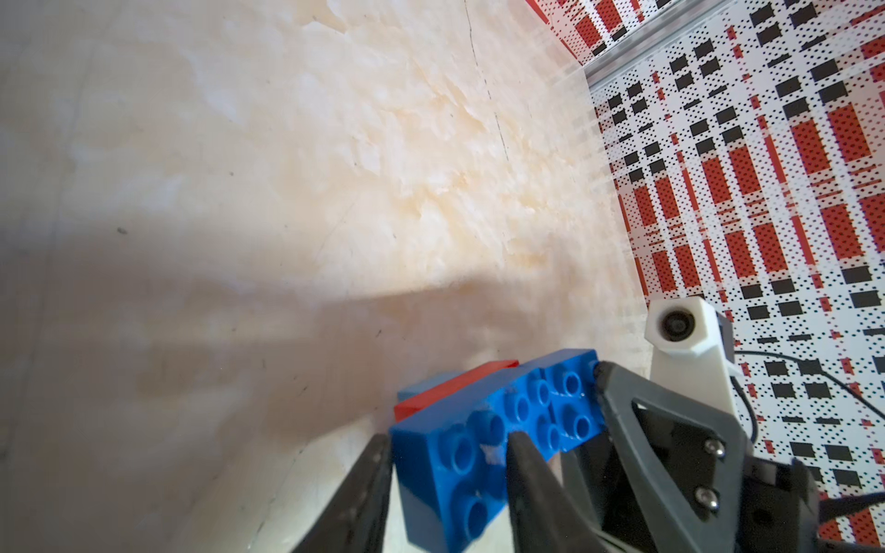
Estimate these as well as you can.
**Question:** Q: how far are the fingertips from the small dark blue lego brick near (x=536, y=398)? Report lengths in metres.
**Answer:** 0.038 meters

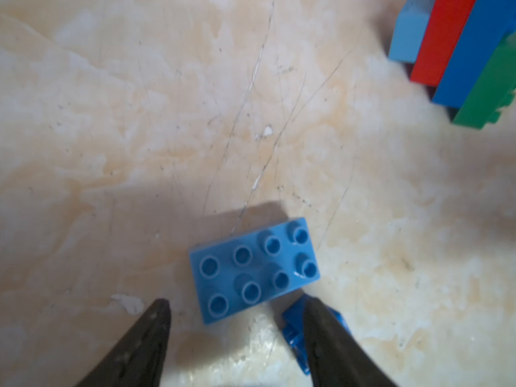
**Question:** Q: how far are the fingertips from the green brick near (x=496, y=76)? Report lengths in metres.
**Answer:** 0.216 meters

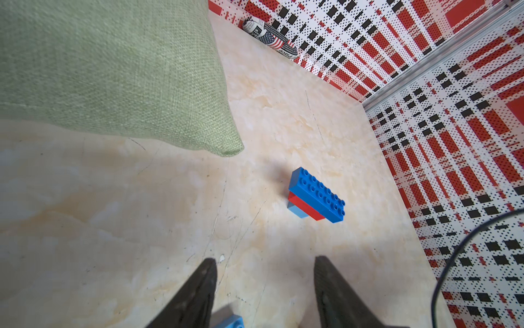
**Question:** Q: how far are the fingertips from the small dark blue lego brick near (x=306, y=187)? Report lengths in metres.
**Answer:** 0.174 meters

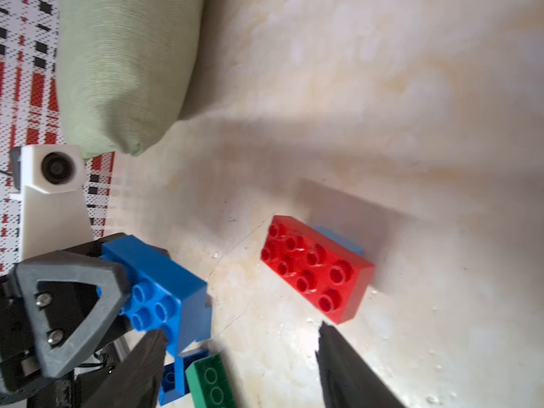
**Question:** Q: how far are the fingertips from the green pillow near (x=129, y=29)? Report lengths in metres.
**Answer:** 0.258 meters

